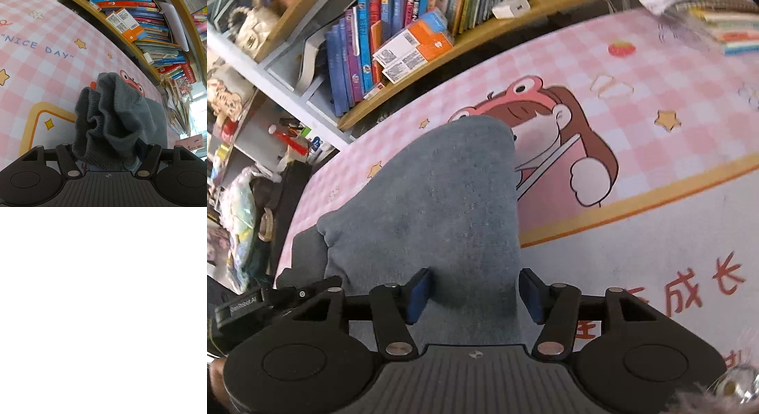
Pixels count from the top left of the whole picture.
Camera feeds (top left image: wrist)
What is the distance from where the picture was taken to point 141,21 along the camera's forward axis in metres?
0.382

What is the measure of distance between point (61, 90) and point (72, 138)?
7.5 centimetres

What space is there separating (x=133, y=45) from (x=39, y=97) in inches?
17.24

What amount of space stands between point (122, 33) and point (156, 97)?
33.4 centimetres

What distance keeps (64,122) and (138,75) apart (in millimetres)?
380

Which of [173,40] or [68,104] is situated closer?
[68,104]

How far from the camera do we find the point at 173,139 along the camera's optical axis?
0.515 metres

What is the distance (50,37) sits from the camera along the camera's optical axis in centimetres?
19.5

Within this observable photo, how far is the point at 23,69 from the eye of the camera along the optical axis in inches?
5.46

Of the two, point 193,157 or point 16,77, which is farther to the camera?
point 16,77

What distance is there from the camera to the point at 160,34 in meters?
0.421

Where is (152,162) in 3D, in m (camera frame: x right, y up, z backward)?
(0.032, -0.038, -0.066)

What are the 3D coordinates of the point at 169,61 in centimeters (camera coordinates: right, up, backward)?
(34.9, 23.1, -53.6)

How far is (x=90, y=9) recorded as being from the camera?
1.031 ft

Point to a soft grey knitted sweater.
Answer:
(113, 118)

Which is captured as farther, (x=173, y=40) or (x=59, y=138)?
(x=173, y=40)

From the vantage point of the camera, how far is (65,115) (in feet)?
0.545

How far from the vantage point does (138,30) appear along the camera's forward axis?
1.236 ft
